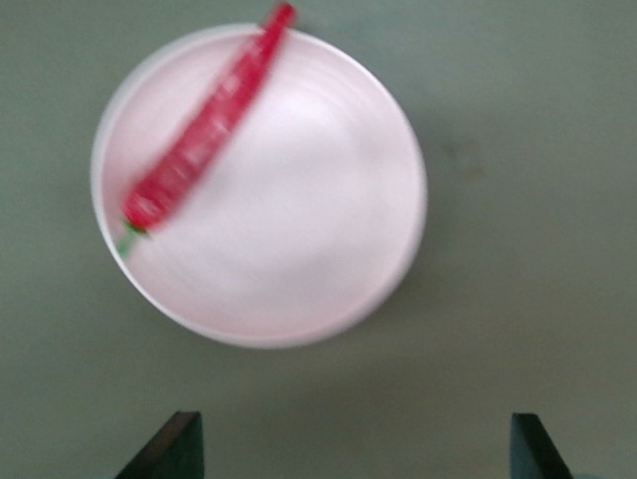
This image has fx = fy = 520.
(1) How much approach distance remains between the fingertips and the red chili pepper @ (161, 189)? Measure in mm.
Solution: 152 millimetres
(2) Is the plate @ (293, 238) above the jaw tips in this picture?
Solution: Yep
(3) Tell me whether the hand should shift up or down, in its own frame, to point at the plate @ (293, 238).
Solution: Up
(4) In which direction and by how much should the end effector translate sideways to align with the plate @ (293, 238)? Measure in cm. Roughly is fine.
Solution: Left: 6 centimetres
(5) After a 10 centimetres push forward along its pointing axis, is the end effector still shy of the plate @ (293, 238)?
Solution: Yep
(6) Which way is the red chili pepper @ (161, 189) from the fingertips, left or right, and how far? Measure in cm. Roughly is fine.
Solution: Left: 13 centimetres
